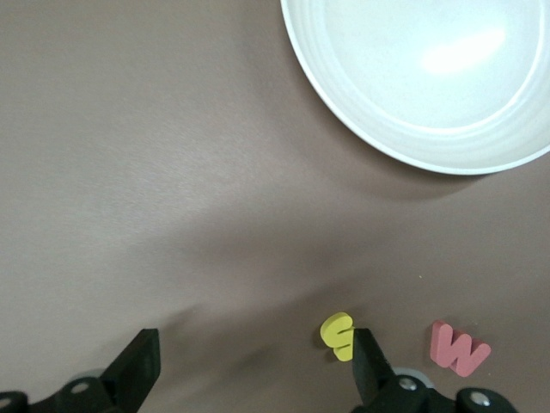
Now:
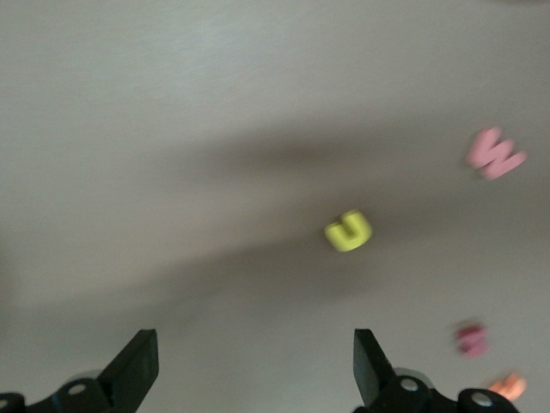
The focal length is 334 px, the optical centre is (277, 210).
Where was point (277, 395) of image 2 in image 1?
out of view
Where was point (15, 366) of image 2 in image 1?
out of view
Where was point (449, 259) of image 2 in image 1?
out of view
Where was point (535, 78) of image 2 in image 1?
[471, 261]
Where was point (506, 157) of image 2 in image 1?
[471, 349]
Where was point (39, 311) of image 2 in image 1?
out of view
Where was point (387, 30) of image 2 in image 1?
[303, 249]
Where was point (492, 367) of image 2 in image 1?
out of view
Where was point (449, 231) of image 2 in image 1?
out of view
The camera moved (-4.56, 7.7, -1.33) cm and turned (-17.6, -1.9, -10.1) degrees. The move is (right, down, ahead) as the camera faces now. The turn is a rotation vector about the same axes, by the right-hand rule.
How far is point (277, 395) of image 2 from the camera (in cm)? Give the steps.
Match in image 1: out of view, so can't triangulate
Estimated depth ≈ 28.8 cm
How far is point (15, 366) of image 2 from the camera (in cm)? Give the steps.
Match in image 1: out of view, so can't triangulate
Estimated depth ≈ 26.3 cm
